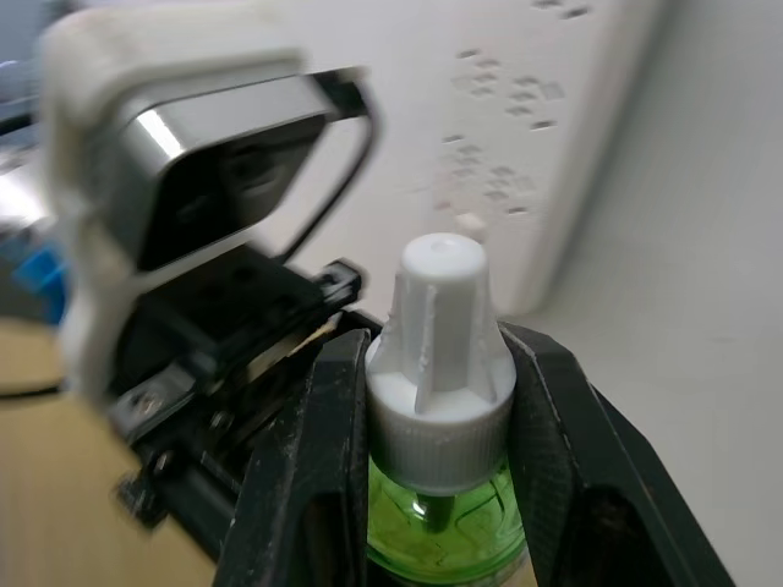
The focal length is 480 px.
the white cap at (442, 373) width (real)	2.4 cm.
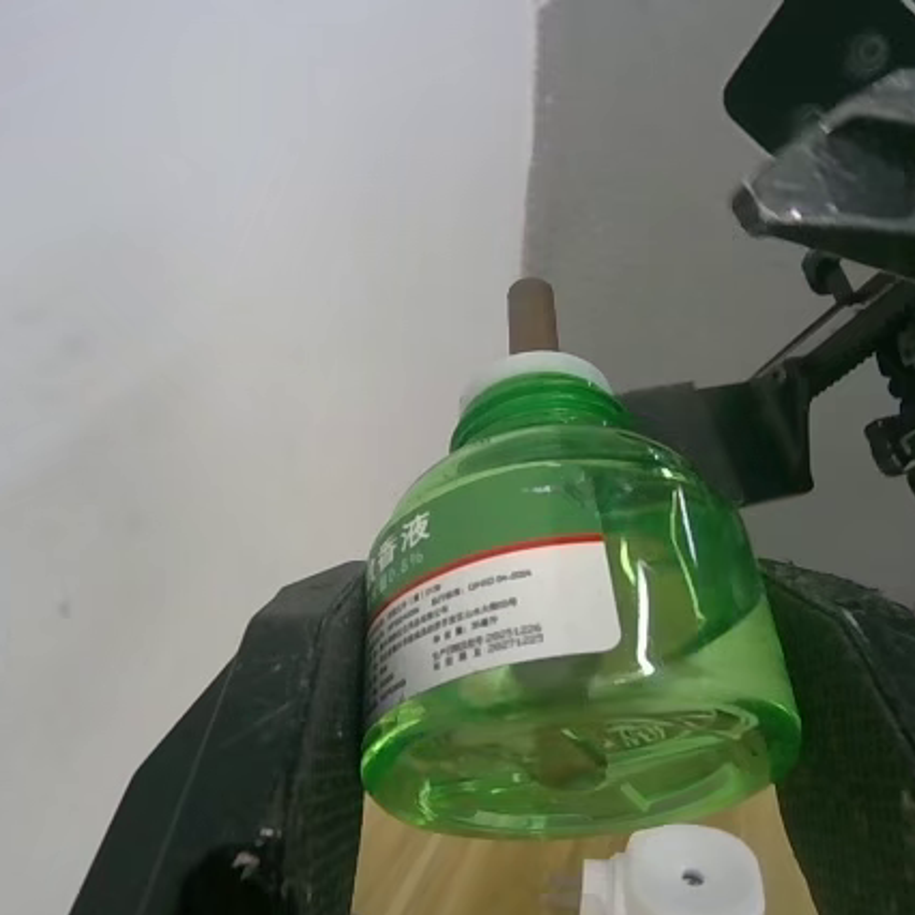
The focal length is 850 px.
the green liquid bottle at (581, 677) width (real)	3.8 cm.
